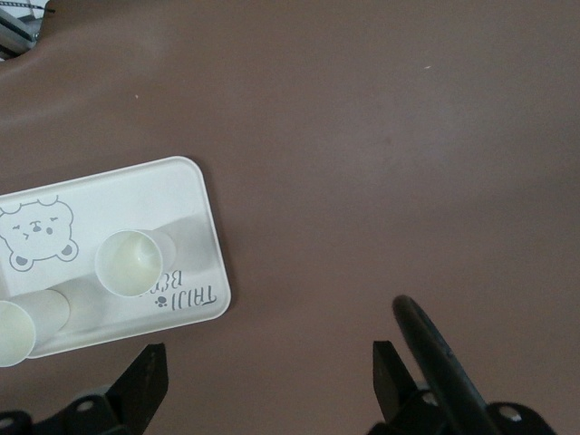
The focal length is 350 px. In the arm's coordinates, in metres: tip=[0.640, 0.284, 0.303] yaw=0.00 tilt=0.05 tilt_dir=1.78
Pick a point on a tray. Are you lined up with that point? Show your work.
Tray: pixel (186, 194)
Where the gripper would land: (284, 248)
Gap right in the picture ≈ -0.129 m
Gap up in the picture ≈ 0.075 m
Picture right, in the arm's axes = (cos(yaw), sin(yaw)) = (cos(0.00), sin(0.00)) = (1.000, 0.000)
Picture up, in the arm's axes = (-sin(yaw), cos(yaw)) = (0.000, 1.000)
Move = gap right × picture right + gap up × picture up = -0.129 × (1.000, 0.000) + 0.075 × (0.000, 1.000) = (-0.129, 0.075) m
New position = tip + move = (0.640, 0.284) + (-0.129, 0.075) = (0.511, 0.359) m
Distance to move = √((-0.129)² + 0.075²) = 0.149 m
Lined up (within 0.02 m)? 0.149 ≥ 0.02, so no
